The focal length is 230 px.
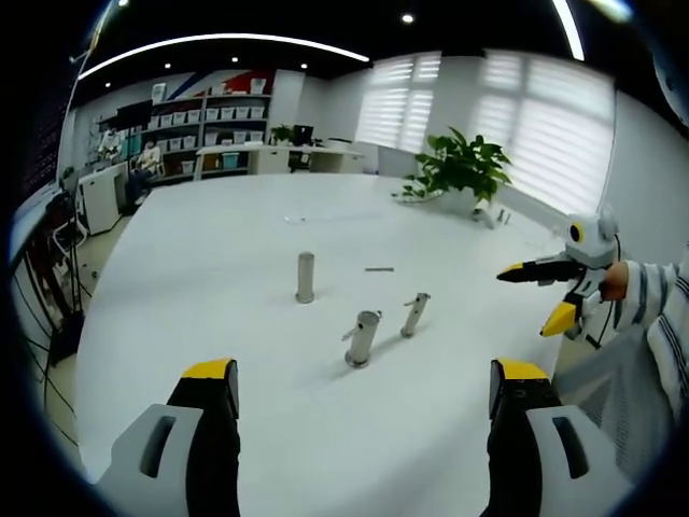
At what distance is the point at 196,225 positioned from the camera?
424 millimetres

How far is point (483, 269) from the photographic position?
0.482 meters

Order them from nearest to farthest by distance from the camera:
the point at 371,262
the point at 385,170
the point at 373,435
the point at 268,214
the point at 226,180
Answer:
the point at 373,435 → the point at 371,262 → the point at 268,214 → the point at 226,180 → the point at 385,170

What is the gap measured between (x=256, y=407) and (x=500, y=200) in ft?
8.777

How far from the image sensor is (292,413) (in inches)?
6.52

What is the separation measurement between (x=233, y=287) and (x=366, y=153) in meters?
3.829

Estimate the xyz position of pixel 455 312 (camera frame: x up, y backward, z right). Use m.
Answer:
(-0.078, -0.330, 0.150)

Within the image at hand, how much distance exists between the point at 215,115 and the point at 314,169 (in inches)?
105.35

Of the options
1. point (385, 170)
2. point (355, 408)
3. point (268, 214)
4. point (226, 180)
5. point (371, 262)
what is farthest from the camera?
point (385, 170)

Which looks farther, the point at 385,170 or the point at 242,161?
the point at 242,161

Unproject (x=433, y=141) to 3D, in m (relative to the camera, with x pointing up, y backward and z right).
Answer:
(0.525, -0.851, 0.316)

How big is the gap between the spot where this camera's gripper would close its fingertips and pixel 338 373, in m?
0.116

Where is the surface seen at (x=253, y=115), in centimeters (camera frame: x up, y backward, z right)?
(316.3, -375.4, -229.3)

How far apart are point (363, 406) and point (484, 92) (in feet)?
10.257

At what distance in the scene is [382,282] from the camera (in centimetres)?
36.8

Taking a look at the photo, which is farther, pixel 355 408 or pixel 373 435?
pixel 355 408

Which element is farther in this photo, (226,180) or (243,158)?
(243,158)

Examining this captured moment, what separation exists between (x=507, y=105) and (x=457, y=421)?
291.8 centimetres

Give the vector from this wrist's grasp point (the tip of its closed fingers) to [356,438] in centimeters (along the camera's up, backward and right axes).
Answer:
(-9.4, -3.9, -0.6)

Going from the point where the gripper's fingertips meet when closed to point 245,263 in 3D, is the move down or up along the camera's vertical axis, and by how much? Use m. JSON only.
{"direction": "up", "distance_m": 0.058}

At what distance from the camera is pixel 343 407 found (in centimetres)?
18.1

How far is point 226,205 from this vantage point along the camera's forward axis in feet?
1.803

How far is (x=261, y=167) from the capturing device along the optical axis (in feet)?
8.006

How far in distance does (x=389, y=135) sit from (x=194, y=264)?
12.091 feet

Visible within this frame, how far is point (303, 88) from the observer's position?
4.117m

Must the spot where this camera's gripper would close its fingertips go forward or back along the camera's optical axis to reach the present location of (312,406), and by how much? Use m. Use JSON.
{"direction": "forward", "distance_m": 0.060}

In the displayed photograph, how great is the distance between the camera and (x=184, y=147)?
3213 millimetres
